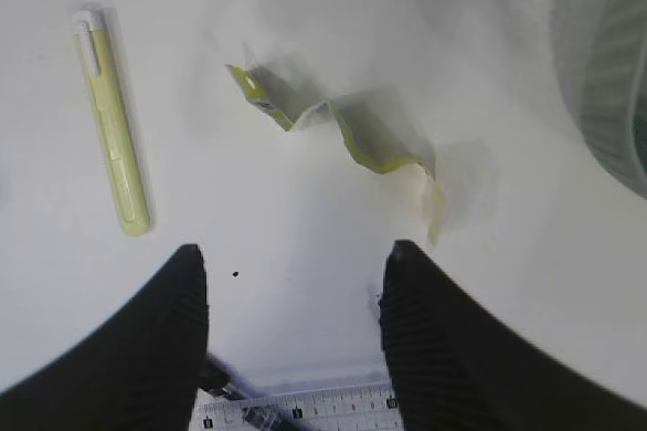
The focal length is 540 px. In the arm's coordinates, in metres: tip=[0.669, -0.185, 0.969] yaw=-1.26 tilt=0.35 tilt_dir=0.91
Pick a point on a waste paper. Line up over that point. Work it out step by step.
Waste paper: pixel (338, 122)
Going straight down, the gripper lands at: (347, 151)
Error right in the image ≈ -0.006 m
Error up in the image ≈ 0.014 m
Image right, in the arm's axes = (cos(yaw), sin(yaw)) = (cos(-1.26), sin(-1.26)) = (0.306, -0.952)
Image up, in the arm's axes = (-sin(yaw), cos(yaw)) = (0.952, 0.306)
Move = error right × image right + error up × image up = -0.006 × (0.306, -0.952) + 0.014 × (0.952, 0.306) = (0.011, 0.010) m
Target = tip + move = (0.669, -0.185) + (0.011, 0.010) = (0.680, -0.175) m
Distance to move = √(0.011² + 0.010²) = 0.015 m
Lined up before moving (within 0.02 m)? 0.015 < 0.02, so yes
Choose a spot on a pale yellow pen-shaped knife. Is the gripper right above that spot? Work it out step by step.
Pale yellow pen-shaped knife: pixel (112, 134)
Going straight down, the gripper lands at: (347, 151)
Error right in the image ≈ -0.134 m
Error up in the image ≈ 0.004 m
Image right, in the arm's axes = (cos(yaw), sin(yaw)) = (cos(-1.26), sin(-1.26)) = (0.306, -0.952)
Image up, in the arm's axes = (-sin(yaw), cos(yaw)) = (0.952, 0.306)
Move = error right × image right + error up × image up = -0.134 × (0.306, -0.952) + 0.004 × (0.952, 0.306) = (-0.037, 0.129) m
Target = tip + move = (0.669, -0.185) + (-0.037, 0.129) = (0.632, -0.056) m
Distance to move = √((-0.037)² + 0.129²) = 0.134 m
Lined up (within 0.02 m)? 0.134 ≥ 0.02, so no
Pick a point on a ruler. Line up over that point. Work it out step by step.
Ruler: pixel (305, 408)
Going straight down, the gripper lands at: (347, 151)
Error right in the image ≈ -0.019 m
Error up in the image ≈ -0.136 m
Image right, in the arm's axes = (cos(yaw), sin(yaw)) = (cos(-1.26), sin(-1.26)) = (0.306, -0.952)
Image up, in the arm's axes = (-sin(yaw), cos(yaw)) = (0.952, 0.306)
Move = error right × image right + error up × image up = -0.019 × (0.306, -0.952) + (-0.136) × (0.952, 0.306) = (-0.135, -0.024) m
Target = tip + move = (0.669, -0.185) + (-0.135, -0.024) = (0.534, -0.209) m
Distance to move = √((-0.135)² + (-0.024)²) = 0.137 m
Lined up before moving (within 0.02 m)? 0.137 ≥ 0.02, so no
